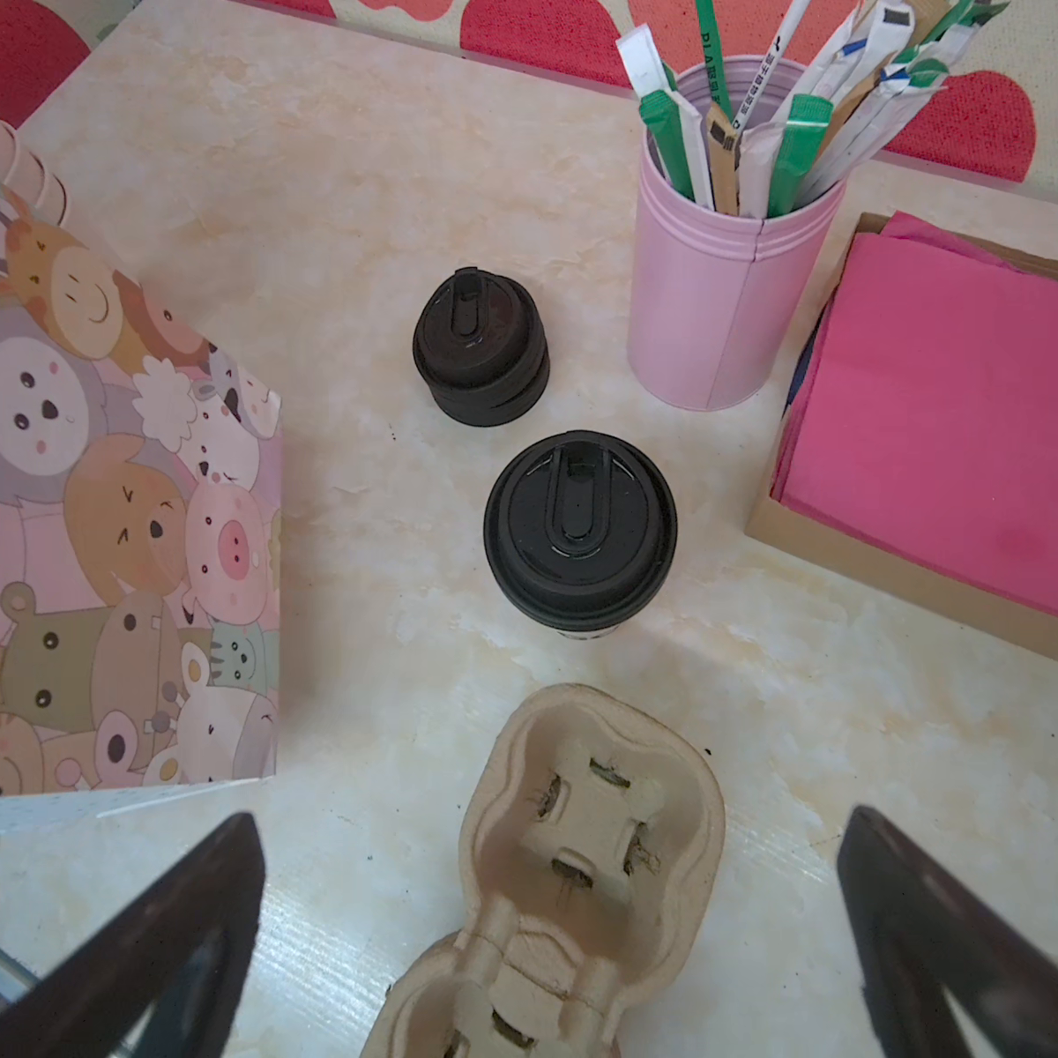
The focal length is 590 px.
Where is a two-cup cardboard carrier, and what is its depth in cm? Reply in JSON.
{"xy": [598, 815], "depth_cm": 29.7}
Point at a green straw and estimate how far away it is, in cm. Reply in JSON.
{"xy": [711, 54], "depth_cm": 29.8}
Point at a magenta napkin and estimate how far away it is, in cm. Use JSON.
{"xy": [1005, 438], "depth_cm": 33.9}
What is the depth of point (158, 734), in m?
0.236
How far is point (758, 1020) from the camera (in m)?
0.292
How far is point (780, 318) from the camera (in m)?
0.346
